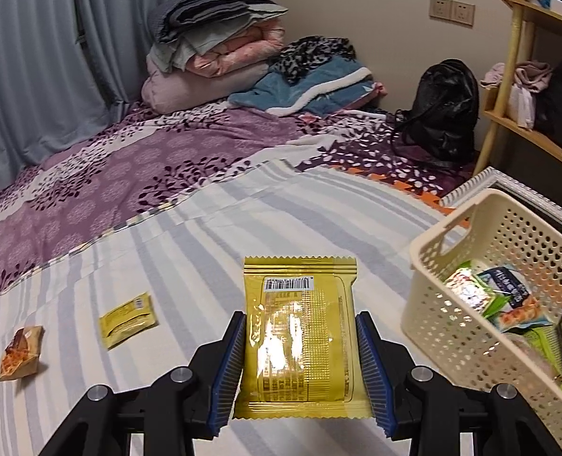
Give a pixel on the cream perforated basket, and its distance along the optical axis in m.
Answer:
(492, 240), 0.303 m

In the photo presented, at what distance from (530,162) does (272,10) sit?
3.828 ft

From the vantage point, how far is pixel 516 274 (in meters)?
0.251

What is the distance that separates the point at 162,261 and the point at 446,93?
844 mm

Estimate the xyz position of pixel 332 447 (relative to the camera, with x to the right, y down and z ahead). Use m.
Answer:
(0.040, 0.182, 0.190)

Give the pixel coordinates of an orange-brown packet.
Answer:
(21, 353)

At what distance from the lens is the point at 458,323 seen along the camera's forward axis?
0.184 meters

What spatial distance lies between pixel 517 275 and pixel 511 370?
0.156 metres

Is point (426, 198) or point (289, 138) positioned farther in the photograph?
point (289, 138)

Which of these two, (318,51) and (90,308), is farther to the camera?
(318,51)

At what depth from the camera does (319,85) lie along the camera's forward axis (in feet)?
3.417

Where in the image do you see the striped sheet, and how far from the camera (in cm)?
(207,240), 43.3 cm

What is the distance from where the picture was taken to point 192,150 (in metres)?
0.864

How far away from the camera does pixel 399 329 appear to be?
0.271 m

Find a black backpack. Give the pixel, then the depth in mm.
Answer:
[444,112], 681 mm

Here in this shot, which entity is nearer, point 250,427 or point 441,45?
point 250,427

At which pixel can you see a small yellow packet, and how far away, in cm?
(129,320), 30.2 cm

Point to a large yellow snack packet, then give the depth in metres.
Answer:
[300,339], 0.108 metres

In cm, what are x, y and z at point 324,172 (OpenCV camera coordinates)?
(8.8, -11.3, 58.7)

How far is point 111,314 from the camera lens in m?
0.312

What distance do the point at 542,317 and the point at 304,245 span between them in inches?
12.22

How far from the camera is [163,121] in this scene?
3.531 ft

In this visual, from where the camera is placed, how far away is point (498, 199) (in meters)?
0.276
